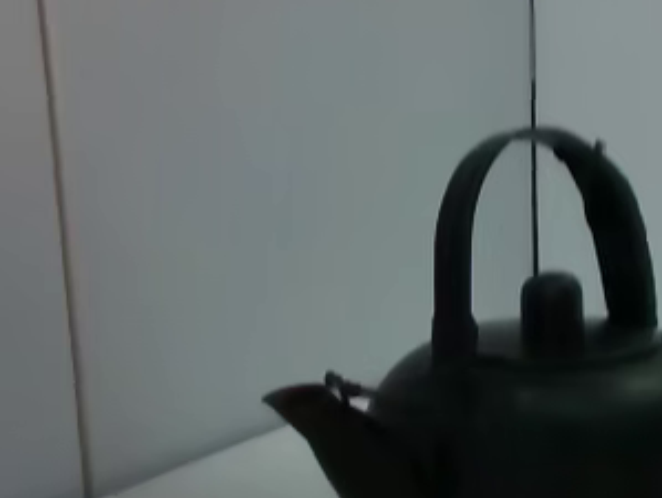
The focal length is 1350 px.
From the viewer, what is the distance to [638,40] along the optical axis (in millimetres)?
850

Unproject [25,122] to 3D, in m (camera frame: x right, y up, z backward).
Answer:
(-0.123, 0.050, -0.557)

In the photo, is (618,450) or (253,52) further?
(253,52)

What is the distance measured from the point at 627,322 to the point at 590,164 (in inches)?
2.16

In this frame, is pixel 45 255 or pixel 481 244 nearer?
pixel 45 255

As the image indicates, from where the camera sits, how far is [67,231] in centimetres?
57.7

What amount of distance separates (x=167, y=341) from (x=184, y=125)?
0.10 m

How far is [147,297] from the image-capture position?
0.62 metres

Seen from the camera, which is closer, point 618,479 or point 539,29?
point 618,479

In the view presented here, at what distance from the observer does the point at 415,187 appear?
78.2cm

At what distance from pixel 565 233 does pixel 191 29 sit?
1.179 ft

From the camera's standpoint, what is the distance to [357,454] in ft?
1.28

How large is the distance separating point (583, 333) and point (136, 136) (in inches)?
9.94

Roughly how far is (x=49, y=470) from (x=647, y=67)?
467 mm

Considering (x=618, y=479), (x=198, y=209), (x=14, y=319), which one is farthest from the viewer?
(x=198, y=209)

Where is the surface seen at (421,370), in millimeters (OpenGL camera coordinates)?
(29, -39, -427)

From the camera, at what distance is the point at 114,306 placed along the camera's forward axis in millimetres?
601

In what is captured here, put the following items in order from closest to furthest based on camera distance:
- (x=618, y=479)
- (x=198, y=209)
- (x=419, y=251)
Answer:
(x=618, y=479), (x=198, y=209), (x=419, y=251)

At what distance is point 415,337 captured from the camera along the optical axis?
31.14 inches

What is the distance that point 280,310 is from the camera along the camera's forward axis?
27.22 inches

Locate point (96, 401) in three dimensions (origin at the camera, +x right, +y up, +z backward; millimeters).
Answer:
(-103, -68, -596)

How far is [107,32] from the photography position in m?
0.59

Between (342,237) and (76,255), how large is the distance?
18.7 centimetres
